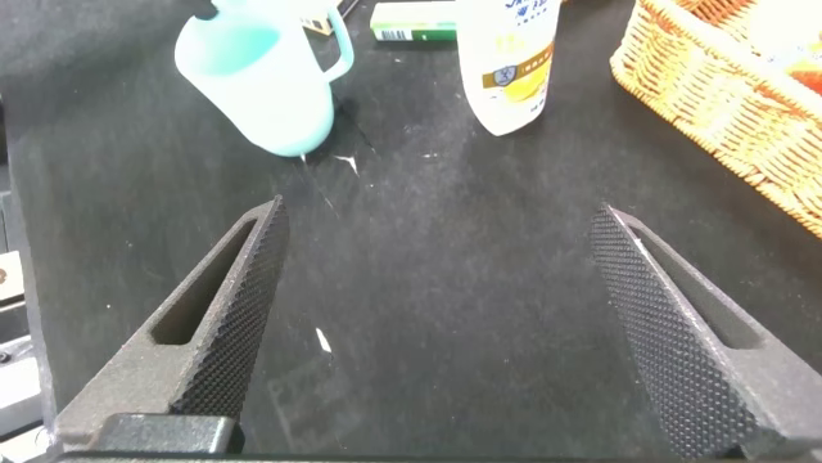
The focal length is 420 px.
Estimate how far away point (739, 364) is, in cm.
7.3
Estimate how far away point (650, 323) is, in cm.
9.5
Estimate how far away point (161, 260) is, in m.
0.32
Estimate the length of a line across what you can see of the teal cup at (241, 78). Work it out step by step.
Real size ≈ 10.6 cm
Opposite edges: (185, 78), (338, 78)
Apparent size = 338 − 185 = 153 px
